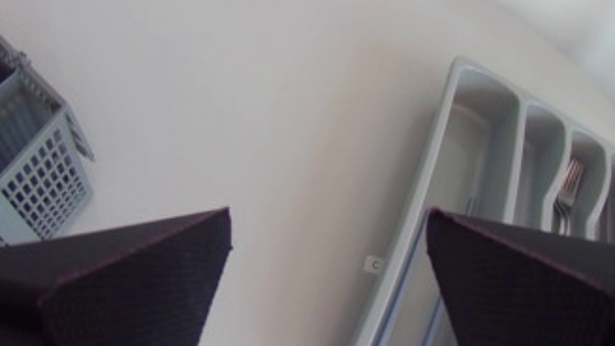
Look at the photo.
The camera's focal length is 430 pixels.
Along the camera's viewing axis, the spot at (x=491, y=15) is 0.583 metres out.
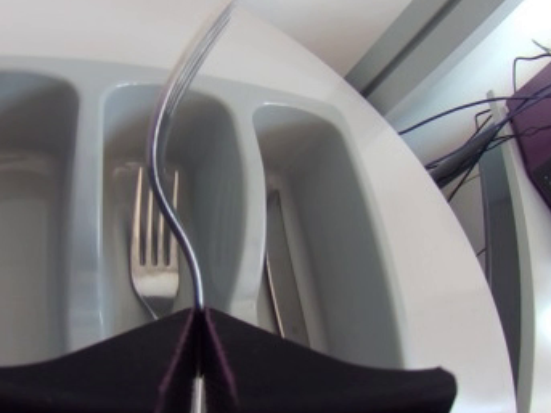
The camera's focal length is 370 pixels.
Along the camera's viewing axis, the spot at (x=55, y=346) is 0.119 metres out.
